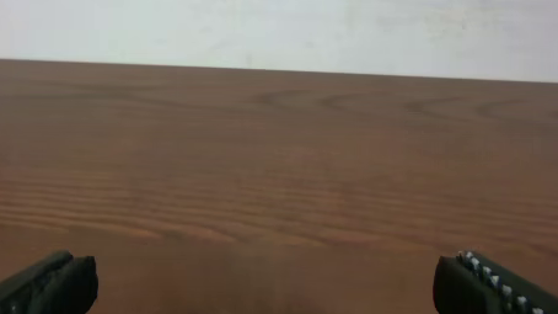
- Camera-to-spot at (x=116, y=205) range?
- 35.2 cm
- Judge whether the spot at (x=253, y=138) lies more than 21 cm away from the camera. Return a boolean.
- True
- Could you estimate how far the spot at (x=112, y=102) is from the camera?
- 50.6 cm
- Need the farther of the spot at (x=420, y=254) and the spot at (x=26, y=72) from the camera.
- The spot at (x=26, y=72)
- Distance from the spot at (x=116, y=205) to the spot at (x=253, y=138)?
- 16.4 cm
- Tell me the distance from the camera to the spot at (x=112, y=213).
- 34.3 cm
